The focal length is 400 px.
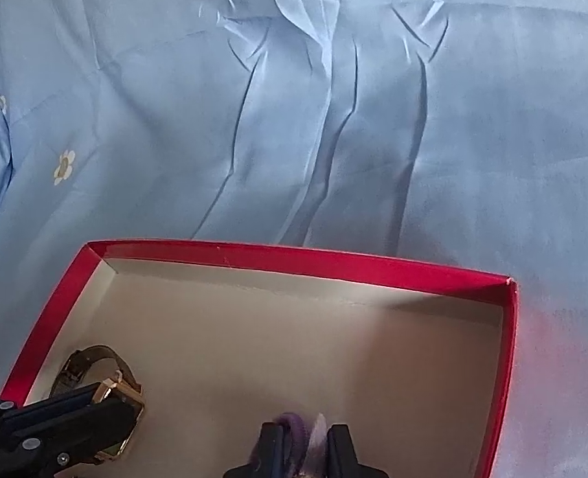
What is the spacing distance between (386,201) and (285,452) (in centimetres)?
12.3

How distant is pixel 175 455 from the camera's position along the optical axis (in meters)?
0.131

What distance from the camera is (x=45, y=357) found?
17.6cm

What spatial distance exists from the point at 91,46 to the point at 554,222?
437 mm

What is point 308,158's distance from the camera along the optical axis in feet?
0.812

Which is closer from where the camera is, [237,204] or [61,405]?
[61,405]

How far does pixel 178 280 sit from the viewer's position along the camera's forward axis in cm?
18.7

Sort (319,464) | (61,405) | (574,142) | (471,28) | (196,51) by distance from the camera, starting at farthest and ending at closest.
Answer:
(196,51), (471,28), (574,142), (61,405), (319,464)

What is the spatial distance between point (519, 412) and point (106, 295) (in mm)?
208

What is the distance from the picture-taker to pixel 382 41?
243 millimetres

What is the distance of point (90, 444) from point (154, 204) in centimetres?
19.8

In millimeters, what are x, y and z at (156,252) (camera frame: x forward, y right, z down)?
(182, -65, 5)

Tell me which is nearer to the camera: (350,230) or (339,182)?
(350,230)

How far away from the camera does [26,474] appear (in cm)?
8.4

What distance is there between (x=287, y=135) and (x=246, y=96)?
5.3 centimetres

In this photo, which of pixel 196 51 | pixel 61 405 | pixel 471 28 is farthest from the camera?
pixel 196 51

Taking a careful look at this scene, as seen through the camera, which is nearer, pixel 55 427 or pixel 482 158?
pixel 55 427

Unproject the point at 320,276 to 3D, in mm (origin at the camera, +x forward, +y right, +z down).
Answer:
(149, 10, 14)

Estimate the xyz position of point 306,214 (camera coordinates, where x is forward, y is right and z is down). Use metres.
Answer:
(0.217, 0.007, -0.014)

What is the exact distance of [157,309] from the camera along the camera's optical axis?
0.184 meters

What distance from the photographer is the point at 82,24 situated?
0.349 m

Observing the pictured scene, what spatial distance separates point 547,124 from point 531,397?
0.467 ft

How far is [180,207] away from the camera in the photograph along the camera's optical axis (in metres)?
0.274
